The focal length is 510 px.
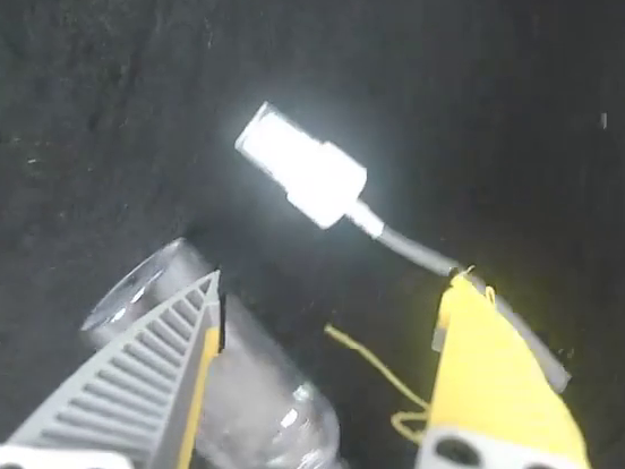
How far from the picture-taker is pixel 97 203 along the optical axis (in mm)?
180

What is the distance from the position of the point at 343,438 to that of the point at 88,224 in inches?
5.08

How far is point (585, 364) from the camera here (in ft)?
0.71

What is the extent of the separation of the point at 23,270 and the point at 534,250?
7.51 inches

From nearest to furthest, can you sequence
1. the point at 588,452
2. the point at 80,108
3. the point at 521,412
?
the point at 521,412 < the point at 80,108 < the point at 588,452

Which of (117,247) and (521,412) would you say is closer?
(521,412)

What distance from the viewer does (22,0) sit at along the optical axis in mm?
165

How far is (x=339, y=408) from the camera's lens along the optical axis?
0.680 ft

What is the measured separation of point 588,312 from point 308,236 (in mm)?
116

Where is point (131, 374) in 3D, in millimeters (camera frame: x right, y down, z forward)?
(-34, 26, 95)

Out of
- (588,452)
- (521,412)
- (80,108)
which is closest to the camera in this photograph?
(521,412)

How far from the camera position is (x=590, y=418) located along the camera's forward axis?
224 mm

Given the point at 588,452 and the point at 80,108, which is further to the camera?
the point at 588,452

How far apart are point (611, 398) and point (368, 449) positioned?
0.338 ft

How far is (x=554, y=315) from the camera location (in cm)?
21.1

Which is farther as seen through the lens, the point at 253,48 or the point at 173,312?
the point at 253,48

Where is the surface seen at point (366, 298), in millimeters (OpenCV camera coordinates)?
(20, 24, 199)

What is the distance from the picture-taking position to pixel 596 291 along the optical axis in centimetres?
21.1

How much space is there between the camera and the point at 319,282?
0.642ft

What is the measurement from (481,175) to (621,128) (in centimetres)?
5.6

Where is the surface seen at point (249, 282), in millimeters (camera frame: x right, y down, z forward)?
(-23, 18, 192)

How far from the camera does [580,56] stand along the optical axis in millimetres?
193

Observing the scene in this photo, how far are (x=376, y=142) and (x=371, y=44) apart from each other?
0.112 ft
